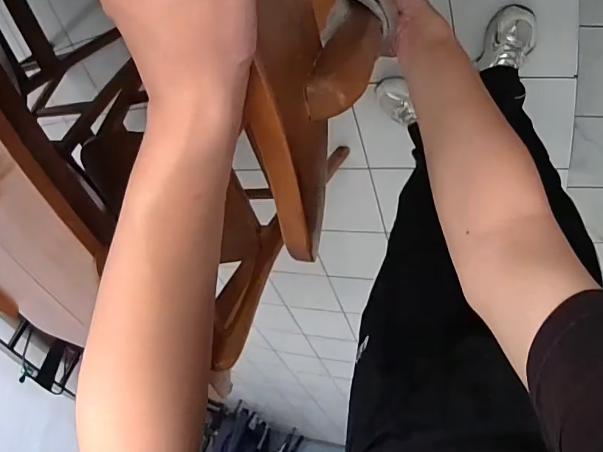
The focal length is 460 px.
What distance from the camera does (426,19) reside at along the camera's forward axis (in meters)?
0.414

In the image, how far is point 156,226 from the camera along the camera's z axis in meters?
0.202

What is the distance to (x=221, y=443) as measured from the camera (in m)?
3.550

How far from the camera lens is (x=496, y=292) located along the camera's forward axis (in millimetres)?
299

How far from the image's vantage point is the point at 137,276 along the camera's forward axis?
208 millimetres

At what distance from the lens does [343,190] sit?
1.416 m

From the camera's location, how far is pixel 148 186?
0.654 feet

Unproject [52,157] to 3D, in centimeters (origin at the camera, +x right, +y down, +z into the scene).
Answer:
(-35.5, -9.2, 57.3)

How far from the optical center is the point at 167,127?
194 mm

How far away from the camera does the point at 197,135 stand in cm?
19.3

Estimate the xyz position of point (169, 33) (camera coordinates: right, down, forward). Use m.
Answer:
(-0.056, -0.080, 0.174)
